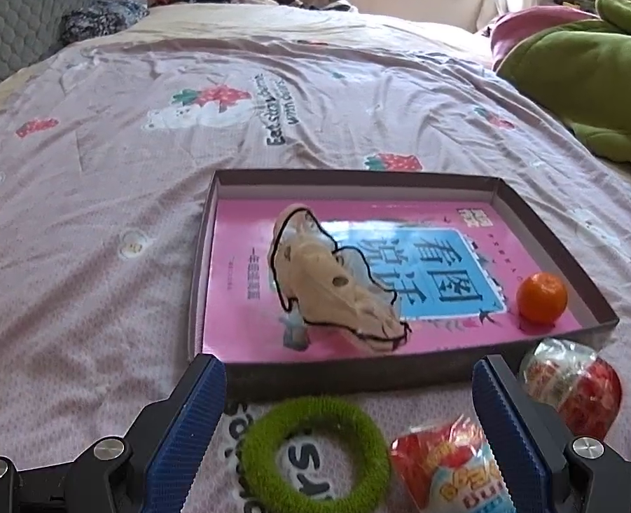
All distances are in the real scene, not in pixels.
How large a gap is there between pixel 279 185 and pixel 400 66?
1.814ft

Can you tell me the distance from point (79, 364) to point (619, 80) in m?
0.869

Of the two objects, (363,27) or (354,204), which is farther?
(363,27)

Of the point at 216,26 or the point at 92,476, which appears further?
the point at 216,26

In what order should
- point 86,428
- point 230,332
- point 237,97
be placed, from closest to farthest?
1. point 86,428
2. point 230,332
3. point 237,97

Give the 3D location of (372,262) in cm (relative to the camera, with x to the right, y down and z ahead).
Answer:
(4.6, 0.5, 34.8)

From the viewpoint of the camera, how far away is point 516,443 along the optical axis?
0.263ft

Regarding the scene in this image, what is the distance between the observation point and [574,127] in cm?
65.8

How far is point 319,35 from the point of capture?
1.091 m

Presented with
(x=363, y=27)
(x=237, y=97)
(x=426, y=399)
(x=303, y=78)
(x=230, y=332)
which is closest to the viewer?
(x=426, y=399)

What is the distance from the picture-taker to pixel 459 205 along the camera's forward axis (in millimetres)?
431

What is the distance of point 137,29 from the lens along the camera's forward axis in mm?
1085

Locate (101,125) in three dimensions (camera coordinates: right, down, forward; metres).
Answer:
(-0.285, -0.168, 0.501)

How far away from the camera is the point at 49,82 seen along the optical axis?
24.45 inches

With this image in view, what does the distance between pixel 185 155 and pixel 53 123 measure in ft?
0.760

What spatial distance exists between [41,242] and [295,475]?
285 millimetres

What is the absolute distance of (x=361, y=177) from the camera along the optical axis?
0.419 meters

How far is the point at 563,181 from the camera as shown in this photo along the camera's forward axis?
0.516 m

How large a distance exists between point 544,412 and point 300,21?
140.8 centimetres

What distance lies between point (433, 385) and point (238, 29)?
112.1cm

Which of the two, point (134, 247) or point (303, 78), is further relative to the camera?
point (303, 78)

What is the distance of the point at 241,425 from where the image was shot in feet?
0.749

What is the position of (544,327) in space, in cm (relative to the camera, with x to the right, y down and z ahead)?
(17.4, 5.6, 29.5)
